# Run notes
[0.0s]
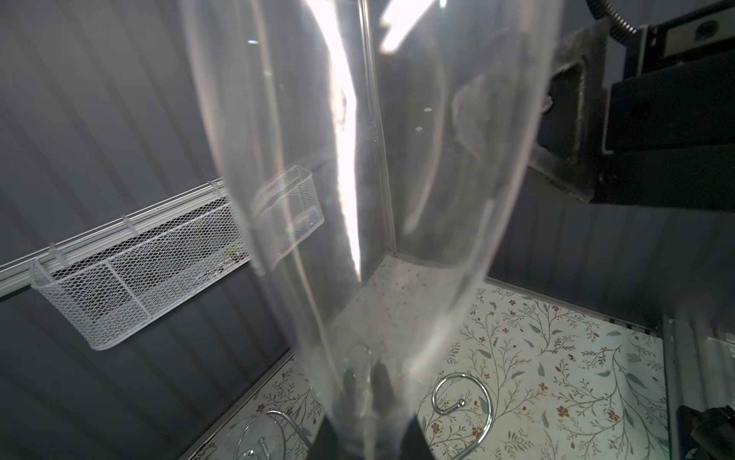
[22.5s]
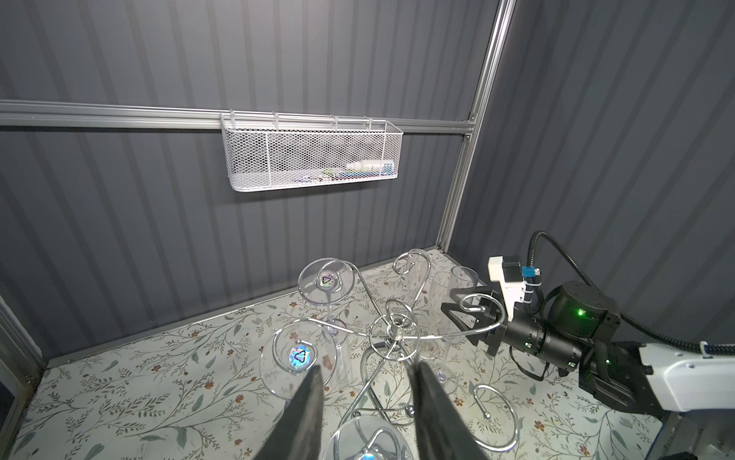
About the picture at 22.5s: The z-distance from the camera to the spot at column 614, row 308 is thirty-six centimetres.
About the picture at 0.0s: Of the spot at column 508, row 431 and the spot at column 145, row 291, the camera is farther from the spot at column 508, row 431.
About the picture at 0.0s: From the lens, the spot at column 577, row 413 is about forty-seven centimetres away.
